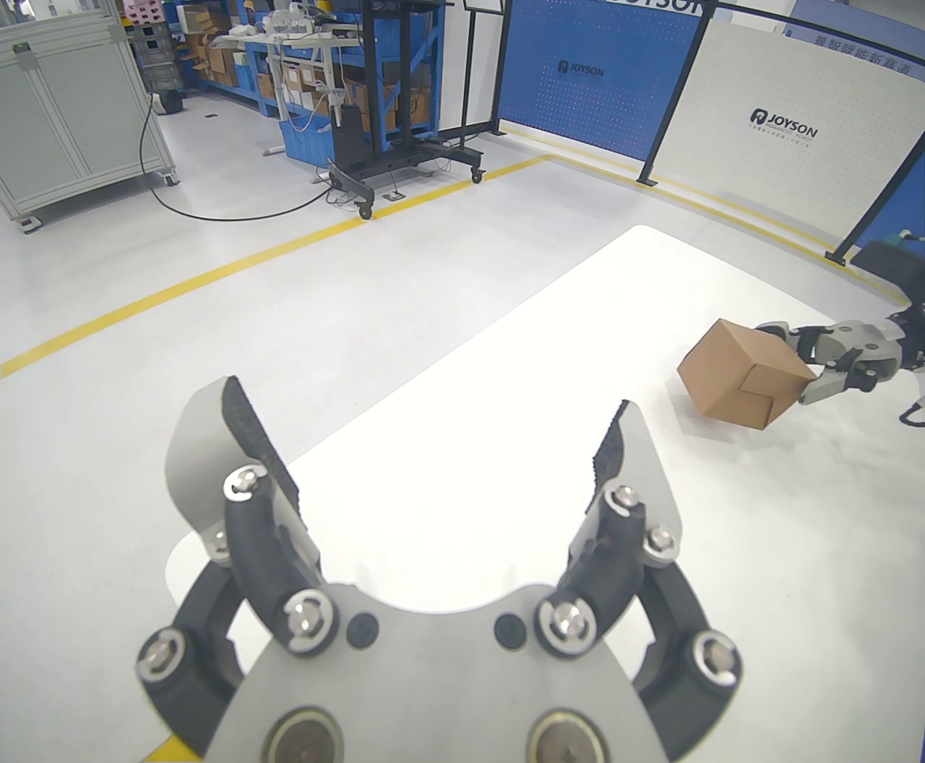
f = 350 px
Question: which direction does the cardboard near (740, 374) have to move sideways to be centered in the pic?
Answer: left

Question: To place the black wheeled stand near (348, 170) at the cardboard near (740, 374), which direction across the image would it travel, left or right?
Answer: right

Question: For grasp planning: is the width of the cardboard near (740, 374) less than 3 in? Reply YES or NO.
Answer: NO

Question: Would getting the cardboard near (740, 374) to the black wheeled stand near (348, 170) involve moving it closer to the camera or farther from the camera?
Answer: farther

